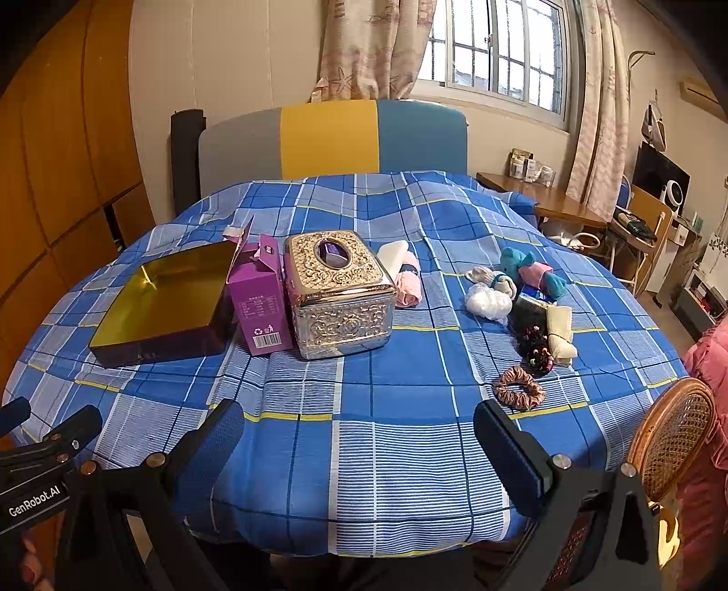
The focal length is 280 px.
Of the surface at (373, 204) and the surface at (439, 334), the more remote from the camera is the surface at (373, 204).
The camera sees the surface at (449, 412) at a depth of 0.292 m.
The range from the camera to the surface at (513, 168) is 1.205 m.
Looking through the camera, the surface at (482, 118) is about 1.080 m away.
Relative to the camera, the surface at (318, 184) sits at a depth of 0.849 m.
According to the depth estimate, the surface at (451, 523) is 0.201 m from the camera.
